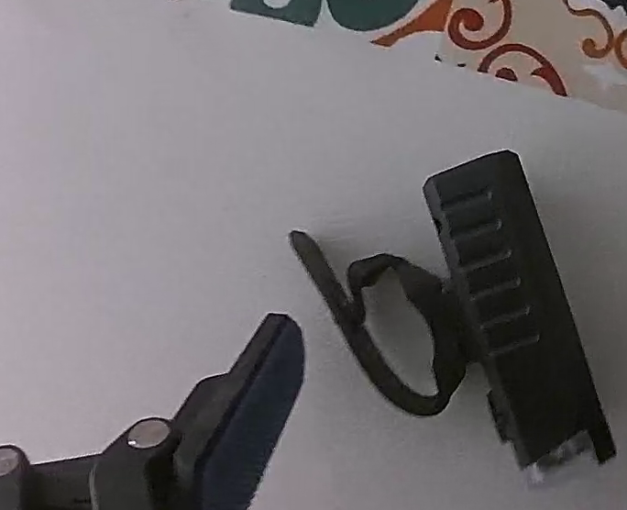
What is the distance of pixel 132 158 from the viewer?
146 millimetres

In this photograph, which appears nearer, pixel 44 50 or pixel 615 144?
pixel 615 144

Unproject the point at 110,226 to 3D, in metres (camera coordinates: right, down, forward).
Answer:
(-0.056, -0.006, 0.146)

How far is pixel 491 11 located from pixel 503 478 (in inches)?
4.78

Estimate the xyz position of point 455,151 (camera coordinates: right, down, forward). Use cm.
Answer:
(3.4, -2.5, 13.2)

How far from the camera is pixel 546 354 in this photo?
0.331 feet

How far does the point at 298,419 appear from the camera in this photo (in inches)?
5.44

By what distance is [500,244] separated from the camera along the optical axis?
0.107 metres

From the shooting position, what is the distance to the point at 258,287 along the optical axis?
0.458 ft

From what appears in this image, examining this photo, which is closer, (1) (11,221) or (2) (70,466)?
(2) (70,466)

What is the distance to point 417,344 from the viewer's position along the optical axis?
133mm

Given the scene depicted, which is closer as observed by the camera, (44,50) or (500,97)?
(500,97)

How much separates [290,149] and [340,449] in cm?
7.5

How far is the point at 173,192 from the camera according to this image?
14.3 cm

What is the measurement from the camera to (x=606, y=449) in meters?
0.099

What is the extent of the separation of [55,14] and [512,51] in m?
0.137

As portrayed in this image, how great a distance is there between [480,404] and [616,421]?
0.119ft

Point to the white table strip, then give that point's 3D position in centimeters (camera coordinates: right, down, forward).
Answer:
[21, 149], at (-9.0, -2.7, 15.2)
